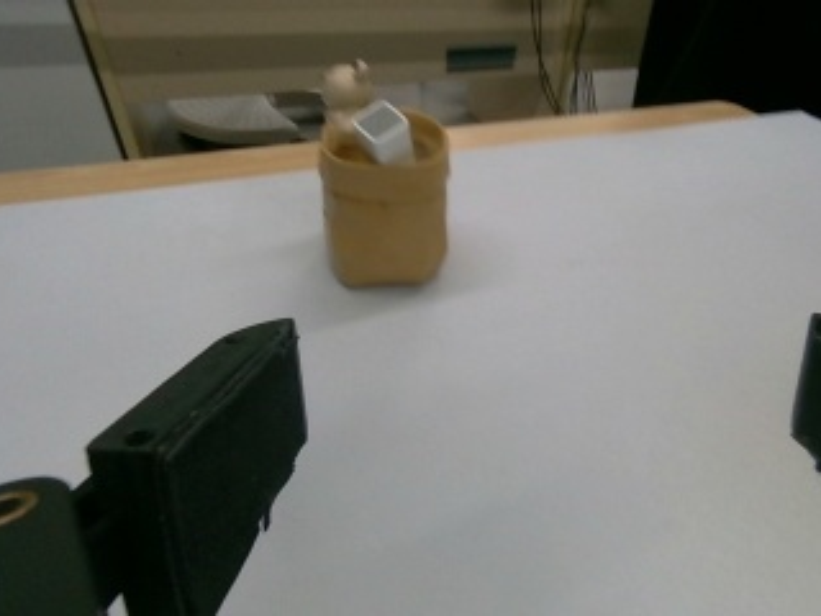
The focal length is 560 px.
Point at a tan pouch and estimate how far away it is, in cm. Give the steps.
Pixel: (383, 198)
Endpoints: (323, 201), (443, 195)
Apparent size = √((443 - 323)² + (201 - 195)²) = 120 px
Actual size ≈ 6.1 cm
Distance from the camera = focal length × actual size / apparent size = 560 × 6.1 / 120 = 28.5 cm
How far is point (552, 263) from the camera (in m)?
0.350
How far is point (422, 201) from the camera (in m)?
0.279
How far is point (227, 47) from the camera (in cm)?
124.3
